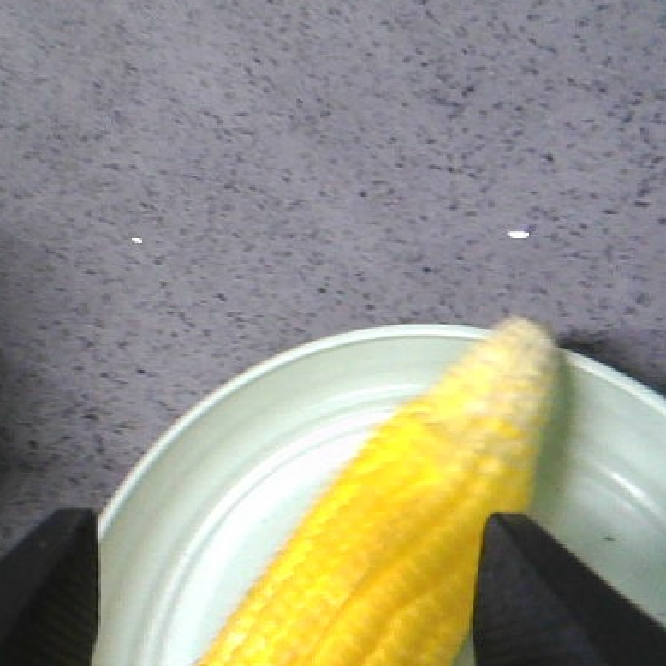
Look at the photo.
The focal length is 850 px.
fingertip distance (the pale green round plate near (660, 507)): 11.0 centimetres.
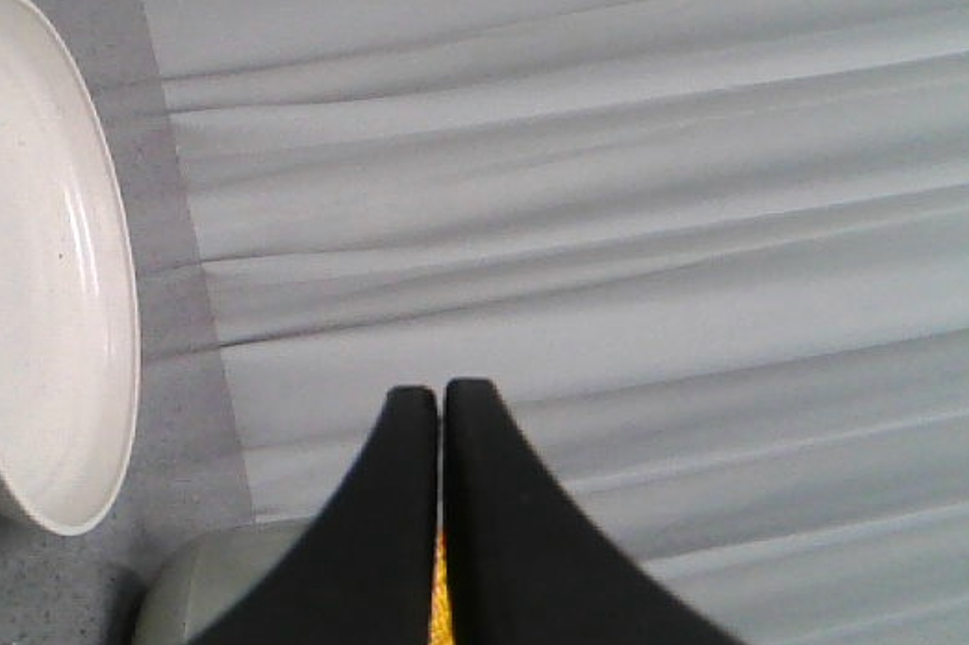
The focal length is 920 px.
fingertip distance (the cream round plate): 28.9 centimetres.
